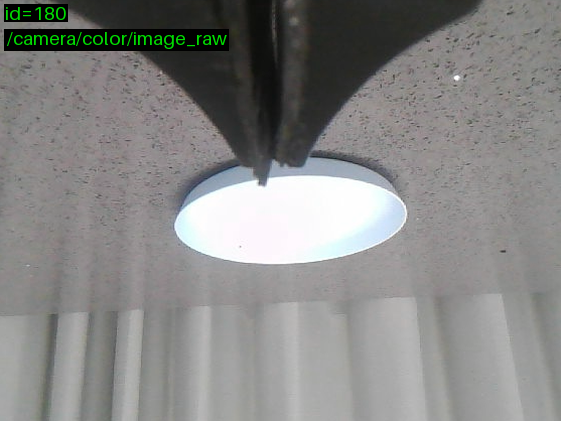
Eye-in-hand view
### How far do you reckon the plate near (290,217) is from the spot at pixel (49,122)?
21.0 cm

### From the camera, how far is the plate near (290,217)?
43.1 cm

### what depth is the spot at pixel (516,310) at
75.2 cm

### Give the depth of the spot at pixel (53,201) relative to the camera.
38.0 cm

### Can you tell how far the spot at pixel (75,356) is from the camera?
72.3 cm

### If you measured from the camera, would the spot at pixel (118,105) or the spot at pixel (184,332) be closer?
the spot at pixel (118,105)

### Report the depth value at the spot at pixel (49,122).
28.6 cm

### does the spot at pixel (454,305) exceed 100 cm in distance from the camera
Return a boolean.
false

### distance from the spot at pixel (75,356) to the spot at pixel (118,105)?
56.9 cm

